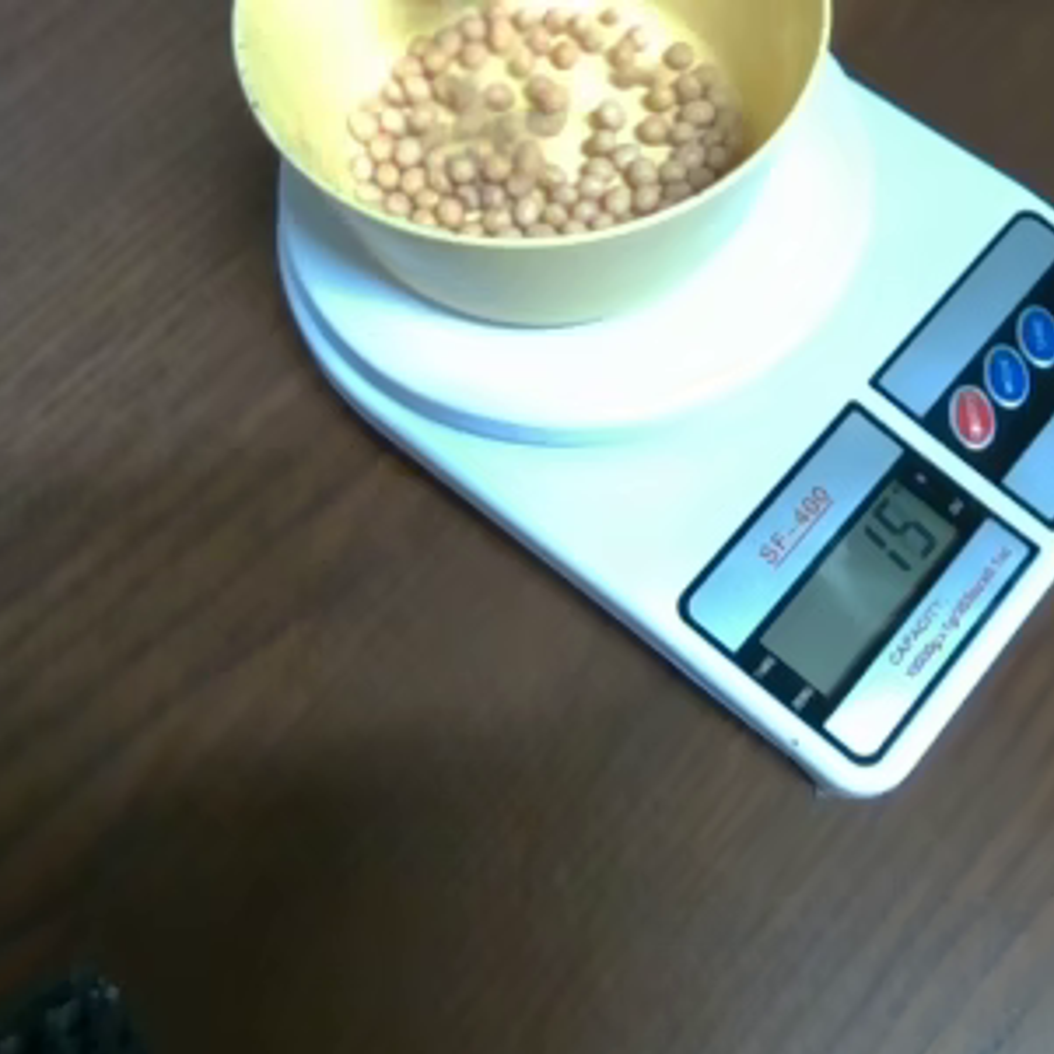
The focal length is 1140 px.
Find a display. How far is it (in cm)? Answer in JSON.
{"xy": [894, 544], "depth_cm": 25.6}
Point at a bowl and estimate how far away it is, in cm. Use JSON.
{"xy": [583, 264], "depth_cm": 21.7}
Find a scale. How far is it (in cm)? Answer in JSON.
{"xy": [810, 456], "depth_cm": 26.0}
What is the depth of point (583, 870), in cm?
24.8
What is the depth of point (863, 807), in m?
0.253
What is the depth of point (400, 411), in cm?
26.1
